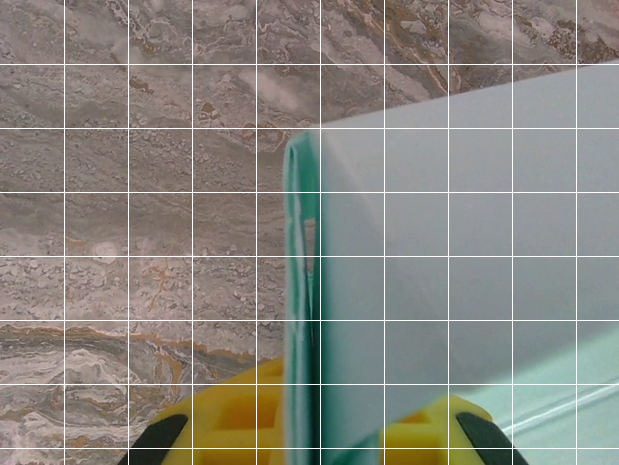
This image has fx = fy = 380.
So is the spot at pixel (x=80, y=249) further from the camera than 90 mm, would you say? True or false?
True
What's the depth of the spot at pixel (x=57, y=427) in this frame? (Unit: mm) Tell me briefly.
Depth: 165 mm.
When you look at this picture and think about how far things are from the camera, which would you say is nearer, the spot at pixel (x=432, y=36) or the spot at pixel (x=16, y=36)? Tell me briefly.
The spot at pixel (x=16, y=36).
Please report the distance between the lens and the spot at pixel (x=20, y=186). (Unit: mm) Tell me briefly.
Close to 169 mm.
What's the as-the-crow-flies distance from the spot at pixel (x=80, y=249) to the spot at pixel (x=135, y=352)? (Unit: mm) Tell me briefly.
Looks like 54 mm.
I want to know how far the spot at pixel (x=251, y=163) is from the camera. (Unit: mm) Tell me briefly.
Its depth is about 194 mm.
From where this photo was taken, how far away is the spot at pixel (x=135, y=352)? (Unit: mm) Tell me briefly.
175 mm.
